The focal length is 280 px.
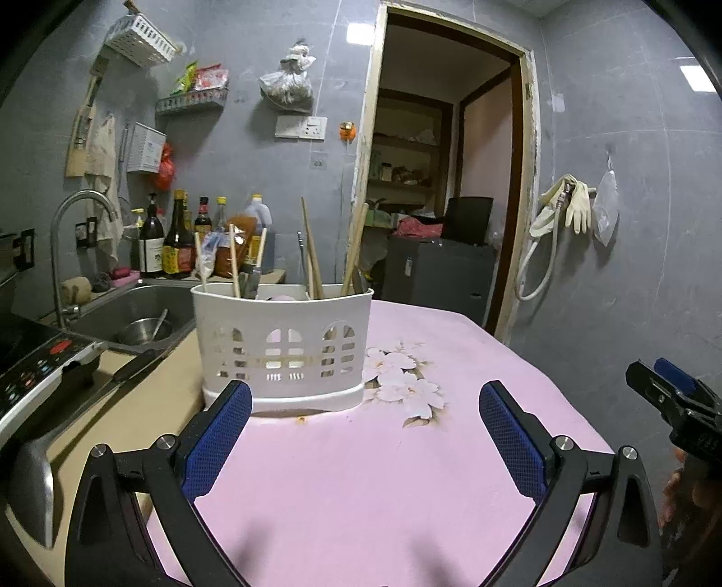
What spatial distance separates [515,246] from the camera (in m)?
1.03

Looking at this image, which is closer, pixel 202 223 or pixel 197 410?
pixel 197 410

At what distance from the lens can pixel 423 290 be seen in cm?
137.5

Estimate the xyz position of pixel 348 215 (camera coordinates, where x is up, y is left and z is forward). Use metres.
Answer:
(0.298, 0.048, 0.892)

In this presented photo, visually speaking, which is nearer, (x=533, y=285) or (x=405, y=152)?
(x=533, y=285)

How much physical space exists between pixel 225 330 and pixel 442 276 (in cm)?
126.4

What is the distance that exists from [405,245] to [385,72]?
1557 mm

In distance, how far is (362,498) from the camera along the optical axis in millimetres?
176

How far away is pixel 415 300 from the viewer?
1.39 meters

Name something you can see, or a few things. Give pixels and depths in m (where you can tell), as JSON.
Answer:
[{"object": "ladle", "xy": [41, 469]}, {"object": "sink", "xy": [135, 316], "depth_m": 0.573}, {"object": "pink flowered table", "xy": [361, 473], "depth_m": 0.202}, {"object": "white slotted utensil holder", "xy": [281, 348], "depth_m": 0.244}, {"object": "cooktop", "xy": [32, 366]}, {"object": "spatula", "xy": [131, 366], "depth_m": 0.236}]

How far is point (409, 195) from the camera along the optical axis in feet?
6.87

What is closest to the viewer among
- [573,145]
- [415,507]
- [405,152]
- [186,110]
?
[415,507]

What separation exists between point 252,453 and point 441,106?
248.5 centimetres

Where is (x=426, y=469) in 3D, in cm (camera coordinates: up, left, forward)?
(-14.7, -5.6, 21.1)

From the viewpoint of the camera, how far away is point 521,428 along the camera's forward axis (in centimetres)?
7.4

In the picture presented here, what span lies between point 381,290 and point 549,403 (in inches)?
62.53

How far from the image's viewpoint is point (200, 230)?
767mm

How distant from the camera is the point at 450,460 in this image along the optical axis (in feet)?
0.73
